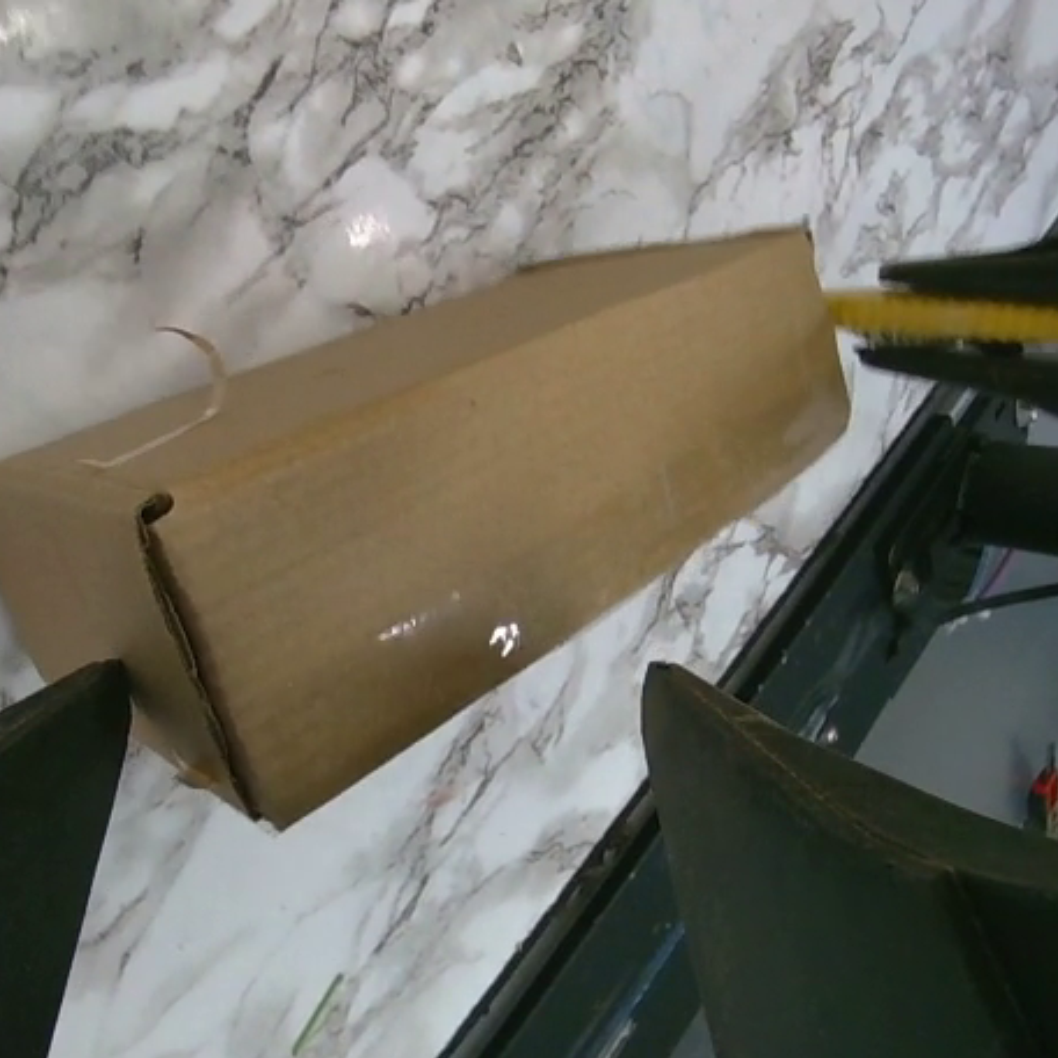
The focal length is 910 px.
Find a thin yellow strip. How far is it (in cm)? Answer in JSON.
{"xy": [861, 312], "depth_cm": 22.0}
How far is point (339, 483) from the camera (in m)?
0.13
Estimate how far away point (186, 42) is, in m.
0.20
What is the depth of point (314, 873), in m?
0.28
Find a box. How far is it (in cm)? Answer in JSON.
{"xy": [411, 499], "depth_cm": 14.3}
